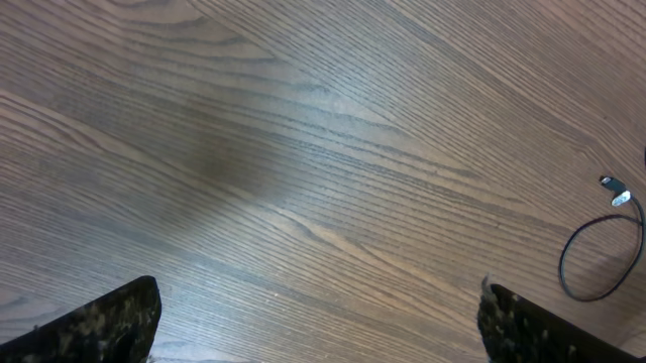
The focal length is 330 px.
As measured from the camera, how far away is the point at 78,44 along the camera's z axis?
0.251 m

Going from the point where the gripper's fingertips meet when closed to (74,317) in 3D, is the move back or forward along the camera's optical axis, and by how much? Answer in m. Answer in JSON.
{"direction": "back", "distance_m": 0.028}

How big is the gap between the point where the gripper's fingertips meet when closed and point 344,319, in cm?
28.5

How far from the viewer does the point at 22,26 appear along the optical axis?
9.52 inches

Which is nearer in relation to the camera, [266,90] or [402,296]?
[266,90]

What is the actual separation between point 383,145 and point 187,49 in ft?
0.631

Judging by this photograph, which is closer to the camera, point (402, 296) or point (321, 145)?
point (321, 145)

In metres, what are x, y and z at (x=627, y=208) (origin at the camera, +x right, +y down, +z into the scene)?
(0.378, 0.033, 0.405)

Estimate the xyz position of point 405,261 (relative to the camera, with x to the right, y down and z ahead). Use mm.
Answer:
(88, 86, 355)

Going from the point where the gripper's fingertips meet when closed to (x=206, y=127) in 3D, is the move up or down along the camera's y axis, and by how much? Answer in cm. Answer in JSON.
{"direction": "up", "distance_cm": 8.1}

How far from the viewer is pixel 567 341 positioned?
6.3 centimetres

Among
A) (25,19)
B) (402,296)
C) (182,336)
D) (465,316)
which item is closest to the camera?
(25,19)

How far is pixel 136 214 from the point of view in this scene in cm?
28.7

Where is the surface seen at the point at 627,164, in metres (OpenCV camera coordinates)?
(0.364, -0.021, 0.390)

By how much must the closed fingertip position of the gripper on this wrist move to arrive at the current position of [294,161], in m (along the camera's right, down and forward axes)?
(-0.027, -0.052, 0.210)

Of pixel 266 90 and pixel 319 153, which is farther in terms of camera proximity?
pixel 319 153

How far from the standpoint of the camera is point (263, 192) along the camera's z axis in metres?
0.306

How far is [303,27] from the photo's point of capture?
11.11 inches

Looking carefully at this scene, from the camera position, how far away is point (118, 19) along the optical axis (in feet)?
0.830

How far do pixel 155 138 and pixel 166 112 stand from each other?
0.079 feet

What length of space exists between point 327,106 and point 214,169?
0.384 ft

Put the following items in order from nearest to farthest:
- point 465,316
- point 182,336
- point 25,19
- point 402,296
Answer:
point 25,19
point 182,336
point 402,296
point 465,316

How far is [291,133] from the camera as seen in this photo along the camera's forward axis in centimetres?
29.9

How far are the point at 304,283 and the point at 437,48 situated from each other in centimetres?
26.5

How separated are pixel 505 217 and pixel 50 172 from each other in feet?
1.456

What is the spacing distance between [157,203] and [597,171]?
47.9cm

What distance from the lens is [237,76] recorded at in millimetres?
280
